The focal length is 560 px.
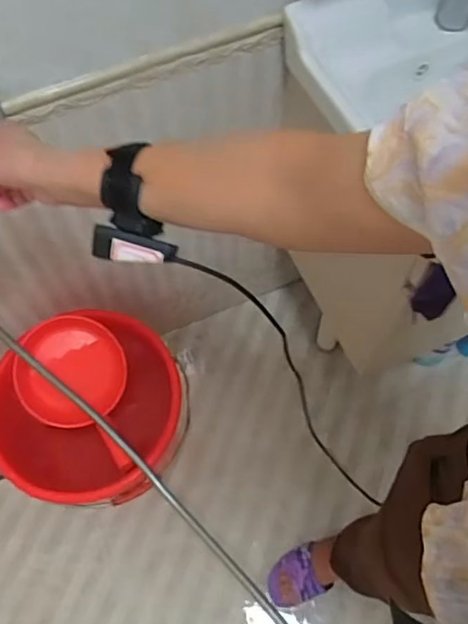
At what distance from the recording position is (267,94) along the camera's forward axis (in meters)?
0.880

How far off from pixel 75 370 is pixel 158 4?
2.123ft

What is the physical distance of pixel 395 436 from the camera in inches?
54.60

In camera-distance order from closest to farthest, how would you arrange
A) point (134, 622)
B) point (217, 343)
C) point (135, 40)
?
point (135, 40), point (134, 622), point (217, 343)

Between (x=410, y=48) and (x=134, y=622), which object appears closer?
(x=410, y=48)

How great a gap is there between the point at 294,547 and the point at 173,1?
42.59 inches

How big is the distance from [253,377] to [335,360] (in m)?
0.212

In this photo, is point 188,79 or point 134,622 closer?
point 188,79

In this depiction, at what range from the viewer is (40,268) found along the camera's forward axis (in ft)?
3.405

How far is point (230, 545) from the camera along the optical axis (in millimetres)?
1243

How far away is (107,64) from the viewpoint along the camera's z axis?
29.83 inches

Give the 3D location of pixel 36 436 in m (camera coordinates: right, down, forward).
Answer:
(-0.356, 0.222, 0.994)

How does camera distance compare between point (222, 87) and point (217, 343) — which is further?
point (217, 343)

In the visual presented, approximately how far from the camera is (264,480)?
1338 millimetres

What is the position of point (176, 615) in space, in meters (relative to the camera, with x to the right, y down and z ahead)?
(-0.125, 0.643, 1.207)

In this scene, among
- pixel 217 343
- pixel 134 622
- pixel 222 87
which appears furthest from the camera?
pixel 217 343

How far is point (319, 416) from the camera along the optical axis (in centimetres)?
139.0

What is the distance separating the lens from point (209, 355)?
1.443 metres

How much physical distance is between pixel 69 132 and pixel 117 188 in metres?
0.383

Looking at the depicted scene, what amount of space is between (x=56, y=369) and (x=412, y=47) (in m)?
0.797

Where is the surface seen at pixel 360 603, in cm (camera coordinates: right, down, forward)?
(25.9, 60.0, 119.0)

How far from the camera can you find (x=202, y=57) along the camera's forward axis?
2.548 ft

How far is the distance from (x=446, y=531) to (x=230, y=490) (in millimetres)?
949
